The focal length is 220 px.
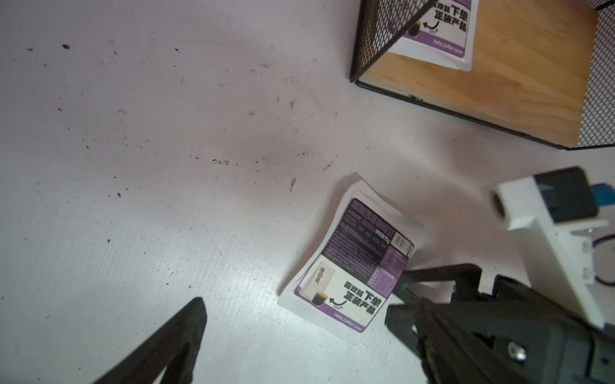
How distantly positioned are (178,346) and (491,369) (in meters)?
0.10

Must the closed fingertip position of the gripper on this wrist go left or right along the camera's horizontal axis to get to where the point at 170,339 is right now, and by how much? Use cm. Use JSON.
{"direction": "left", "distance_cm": 4.6}

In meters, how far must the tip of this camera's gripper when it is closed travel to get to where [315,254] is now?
0.10

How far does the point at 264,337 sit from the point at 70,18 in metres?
0.26

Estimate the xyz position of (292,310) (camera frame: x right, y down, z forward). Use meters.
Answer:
(-0.014, 0.100, 0.190)

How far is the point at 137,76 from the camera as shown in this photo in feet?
0.51

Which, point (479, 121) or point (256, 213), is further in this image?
point (479, 121)

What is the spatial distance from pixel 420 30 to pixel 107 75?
9.55 inches

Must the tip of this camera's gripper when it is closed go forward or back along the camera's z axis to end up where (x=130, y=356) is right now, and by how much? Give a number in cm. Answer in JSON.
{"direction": "back", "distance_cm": 3.2}

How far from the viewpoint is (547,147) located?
26.3cm

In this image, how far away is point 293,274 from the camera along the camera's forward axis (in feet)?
0.62

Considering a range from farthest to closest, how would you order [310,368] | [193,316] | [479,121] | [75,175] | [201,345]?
[479,121] → [310,368] → [201,345] → [75,175] → [193,316]

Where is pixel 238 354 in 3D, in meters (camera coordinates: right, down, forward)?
(-0.059, 0.130, 0.180)

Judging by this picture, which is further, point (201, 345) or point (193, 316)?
point (201, 345)

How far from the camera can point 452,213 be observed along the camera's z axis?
22.9cm

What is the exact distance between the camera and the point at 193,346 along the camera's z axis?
86mm

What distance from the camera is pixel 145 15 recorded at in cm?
15.4

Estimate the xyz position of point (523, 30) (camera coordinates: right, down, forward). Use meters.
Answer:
(0.223, -0.154, 0.222)

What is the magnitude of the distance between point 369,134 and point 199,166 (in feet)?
0.49

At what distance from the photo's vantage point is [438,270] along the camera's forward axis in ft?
0.65

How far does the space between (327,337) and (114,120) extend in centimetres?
23.8

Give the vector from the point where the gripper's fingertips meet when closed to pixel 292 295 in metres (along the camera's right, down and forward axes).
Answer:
(-0.014, 0.036, 0.093)

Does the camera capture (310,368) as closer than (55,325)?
No

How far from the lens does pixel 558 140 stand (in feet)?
0.81

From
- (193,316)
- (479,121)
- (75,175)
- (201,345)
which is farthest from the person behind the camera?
(479,121)

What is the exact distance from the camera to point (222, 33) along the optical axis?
0.549 feet

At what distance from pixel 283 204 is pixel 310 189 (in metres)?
0.03
